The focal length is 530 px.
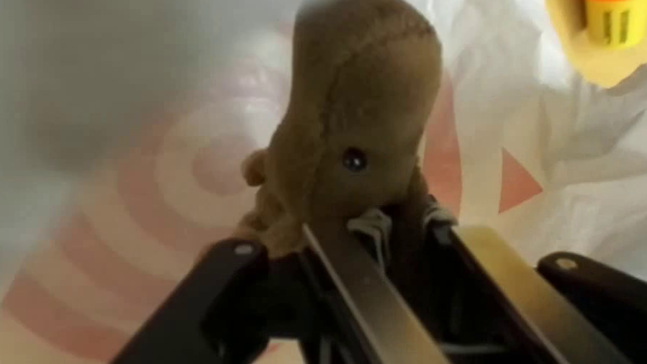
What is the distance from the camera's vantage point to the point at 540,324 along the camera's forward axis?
3.57 inches

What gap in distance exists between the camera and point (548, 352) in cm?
8.5

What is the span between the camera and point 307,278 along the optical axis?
0.395 ft

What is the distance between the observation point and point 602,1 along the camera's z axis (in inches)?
14.02

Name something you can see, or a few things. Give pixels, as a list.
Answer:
- moose toy [371, 88]

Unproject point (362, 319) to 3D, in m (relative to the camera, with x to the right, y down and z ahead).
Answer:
(0.007, 0.024, 0.094)

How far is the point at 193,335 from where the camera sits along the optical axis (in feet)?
0.30

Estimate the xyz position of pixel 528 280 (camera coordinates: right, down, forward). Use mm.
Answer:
(39, 19, 104)

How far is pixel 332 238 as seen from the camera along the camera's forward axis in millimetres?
124

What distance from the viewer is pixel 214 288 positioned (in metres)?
0.11

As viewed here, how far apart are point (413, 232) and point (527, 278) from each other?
4.1 centimetres

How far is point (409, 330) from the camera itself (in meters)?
0.09
